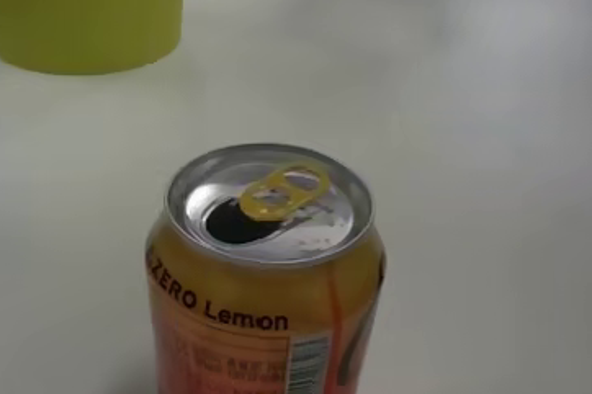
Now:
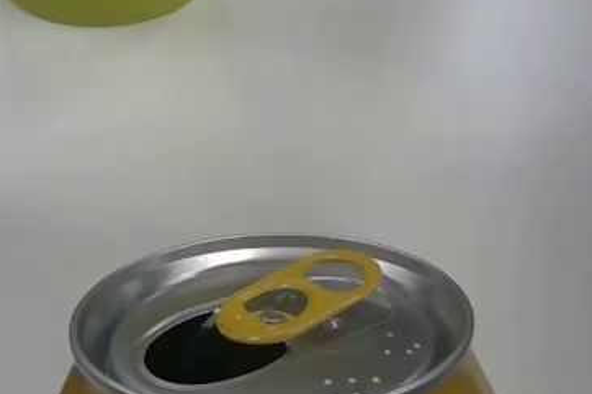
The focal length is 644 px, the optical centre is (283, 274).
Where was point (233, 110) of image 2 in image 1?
[186, 143]
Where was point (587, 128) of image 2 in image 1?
[526, 172]
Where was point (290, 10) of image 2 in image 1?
[255, 72]
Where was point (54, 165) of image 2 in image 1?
[8, 177]
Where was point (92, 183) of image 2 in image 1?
[40, 193]
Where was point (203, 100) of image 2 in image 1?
[160, 134]
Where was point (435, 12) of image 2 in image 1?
[392, 79]
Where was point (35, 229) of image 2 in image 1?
out of view
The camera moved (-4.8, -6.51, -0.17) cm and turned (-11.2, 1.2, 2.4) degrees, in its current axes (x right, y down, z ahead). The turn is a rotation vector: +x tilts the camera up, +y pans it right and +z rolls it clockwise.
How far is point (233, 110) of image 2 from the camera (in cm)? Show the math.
Same point in image 1: (186, 143)
Lens distortion: small
Corrected for the turn = (186, 143) rotated by (11.2, -1.2, -2.4) degrees = (157, 9)
Disparity in y = 9 − 110 = -101 px
Pixels from centre = 9 − 274 = -265 px
Depth = (focal length × move down − pixels from centre × move ahead) ÷ disparity = (644 × (-6.51) − (-265) × (-0.17)) ÷ (-101) = (-4192.44 − 45.05) ÷ (-101) = -4237.49 ÷ (-101) = 42.0 cm
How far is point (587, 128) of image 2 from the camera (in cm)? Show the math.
Same point in image 1: (526, 172)
Lens distortion: small
Corrected for the turn = (526, 172) rotated by (11.2, -1.2, -2.4) degrees = (516, 28)
Disparity in y = 28 − 128 = -100 px
Pixels from centre = 28 − 274 = -246 px
Depth = (focal length × move down − pixels from centre × move ahead) ÷ disparity = (644 × (-6.51) − (-246) × (-0.17)) ÷ (-100) = (-4192.44 − 41.82) ÷ (-100) = -4234.26 ÷ (-100) = 42.3 cm
